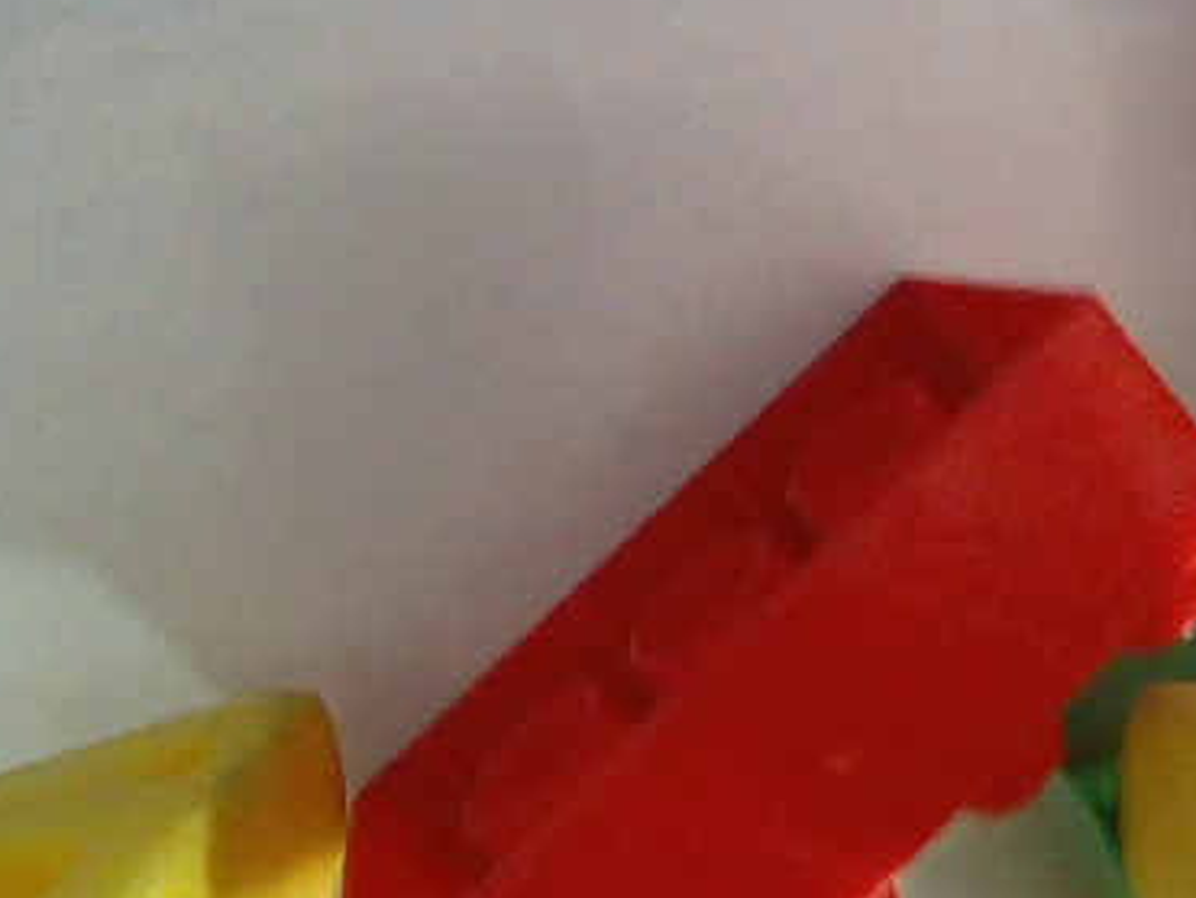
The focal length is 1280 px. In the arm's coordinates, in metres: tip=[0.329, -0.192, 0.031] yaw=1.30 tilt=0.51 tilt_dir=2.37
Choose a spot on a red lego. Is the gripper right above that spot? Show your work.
Red lego: pixel (654, 831)
Where the gripper would land: (730, 755)
Gap right in the image ≈ -0.009 m
Gap up in the image ≈ 0.002 m
Image right, in the arm's axes = (cos(yaw), sin(yaw)) = (cos(1.30), sin(1.30)) = (0.267, 0.964)
Image up, in the arm's axes = (-sin(yaw), cos(yaw)) = (-0.964, 0.267)
Move = gap right × image right + gap up × image up = -0.009 × (0.267, 0.964) + 0.002 × (-0.964, 0.267) = (-0.004, -0.008) m
Target = tip + move = (0.329, -0.192) + (-0.004, -0.008) = (0.325, -0.200) m
Distance to move = √((-0.004)² + (-0.008)²) = 0.009 m
Lined up (within 0.02 m)? 0.009 < 0.02, so yes
